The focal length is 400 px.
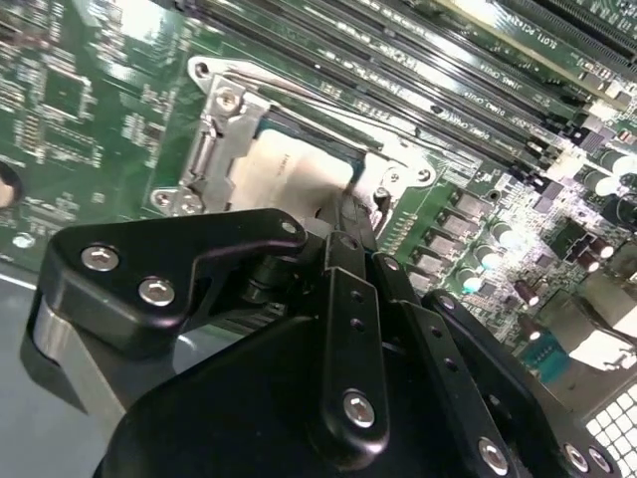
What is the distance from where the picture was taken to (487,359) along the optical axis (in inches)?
3.99

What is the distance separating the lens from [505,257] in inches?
7.17

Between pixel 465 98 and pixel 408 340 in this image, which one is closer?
pixel 408 340

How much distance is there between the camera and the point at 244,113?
0.145 m

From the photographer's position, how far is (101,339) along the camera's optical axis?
6.7 cm

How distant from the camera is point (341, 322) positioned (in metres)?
0.081

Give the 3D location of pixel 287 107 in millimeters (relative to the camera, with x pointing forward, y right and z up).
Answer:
(147, -11, 48)

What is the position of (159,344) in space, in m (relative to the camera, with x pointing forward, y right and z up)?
(0.068, -0.027, -0.019)

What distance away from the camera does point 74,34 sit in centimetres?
13.9

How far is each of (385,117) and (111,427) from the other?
13.1 centimetres

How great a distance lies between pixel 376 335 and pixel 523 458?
0.043m

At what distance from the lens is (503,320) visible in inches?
7.87

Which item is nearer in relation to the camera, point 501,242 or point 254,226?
point 254,226

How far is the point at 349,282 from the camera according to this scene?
0.096 m

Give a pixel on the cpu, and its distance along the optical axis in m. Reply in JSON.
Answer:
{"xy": [290, 169], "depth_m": 0.153}

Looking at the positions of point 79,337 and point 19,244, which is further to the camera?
point 19,244

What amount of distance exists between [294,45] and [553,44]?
9.2 cm

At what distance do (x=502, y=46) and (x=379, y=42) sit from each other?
0.143 feet
